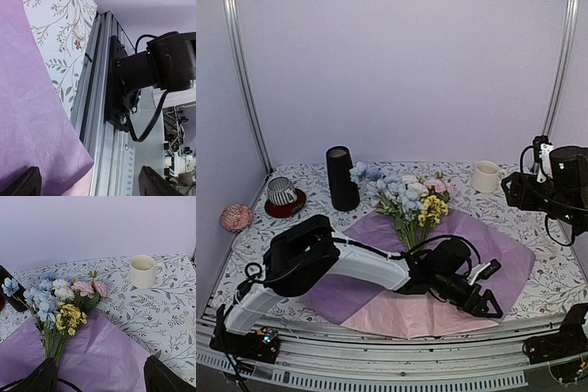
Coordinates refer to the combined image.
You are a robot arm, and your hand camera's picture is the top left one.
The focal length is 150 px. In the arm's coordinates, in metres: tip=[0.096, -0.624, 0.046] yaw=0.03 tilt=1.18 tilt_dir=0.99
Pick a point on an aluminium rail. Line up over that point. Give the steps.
Aluminium rail: pixel (99, 128)
Spot straight below the gripper: (56, 171)
Error right in the image ≈ 0.068 m
Error up in the image ≈ 0.051 m
Image right, in the arm's axes = (cos(yaw), sin(yaw)) = (cos(0.03), sin(0.03)) = (1.000, 0.030)
Image up, in the arm's axes = (-sin(yaw), cos(yaw)) = (-0.030, 1.000)
Move = error right × image right + error up × image up = 0.068 × (1.000, 0.030) + 0.051 × (-0.030, 1.000) = (0.066, 0.053) m
Goal = tip + move = (0.096, -0.624) + (0.066, 0.053) = (0.162, -0.571) m
Length of the move = √(0.066² + 0.053²) = 0.085 m
Lined up to begin with (within 0.02 m)? 0.085 ≥ 0.02, so no
